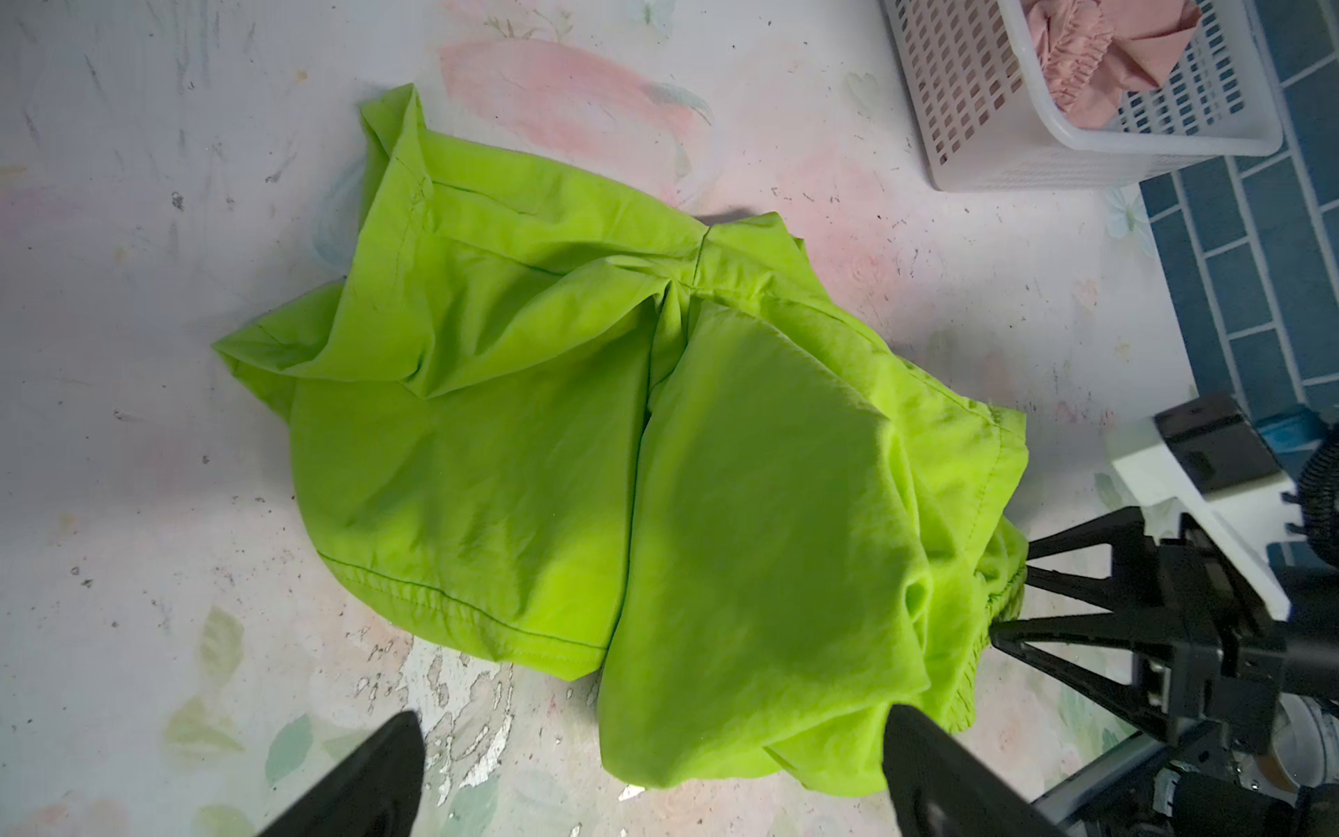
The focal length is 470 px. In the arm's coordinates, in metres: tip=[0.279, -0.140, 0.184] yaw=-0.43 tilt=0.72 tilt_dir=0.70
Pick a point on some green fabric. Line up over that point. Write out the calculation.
Green fabric: at (602, 425)
Where the gripper would land: (543, 622)
Offset right in the image: about 0.026 m
Offset up in the image: about 0.090 m
Image right, in the arm's axes = (cos(yaw), sin(yaw)) = (cos(-0.43), sin(-0.43)) = (0.909, -0.417)
Image up, in the arm's axes = (-sin(yaw), cos(yaw)) = (0.417, 0.909)
Move = offset right * image right + offset up * image up = 0.026 * (0.909, -0.417) + 0.090 * (0.417, 0.909) = (0.061, 0.071) m
Goal = tip + move = (0.279, -0.140) + (0.061, 0.071) = (0.340, -0.069) m
Length of the move = sqrt(0.061^2 + 0.071^2) = 0.094 m
Lined up already (within 0.02 m)? 0.094 >= 0.02, so no
